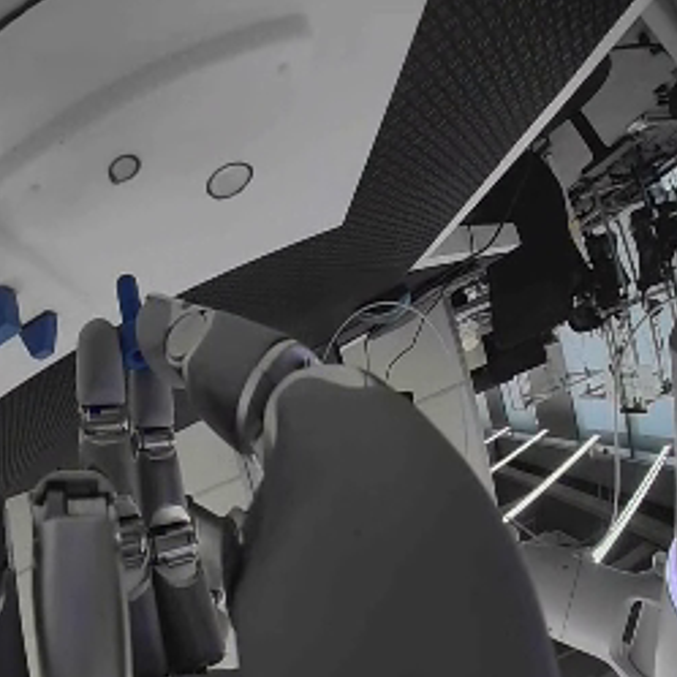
<question>camera to point [458, 167] longer than camera to point [319, 180]? Yes or no?</question>
<answer>Yes.</answer>
<question>Which is farther away in this picture, point [172, 159] or point [44, 384]?</question>
<answer>Looks like point [44, 384].</answer>
<question>Estimate how far from the lens point [20, 246] is.</question>
<answer>Point [20, 246] sits about 113 mm away.</answer>
<question>Roughly how far is point [172, 159] from point [44, 384] in the actual scene?</question>
<answer>About 238 mm, straight-line.</answer>
<question>How far is point [319, 180] from point [371, 218]?</question>
<answer>Straight line: 107 mm.</answer>
<question>Tell me the distance from the camera to point [267, 273].</question>
<answer>Around 316 mm.</answer>
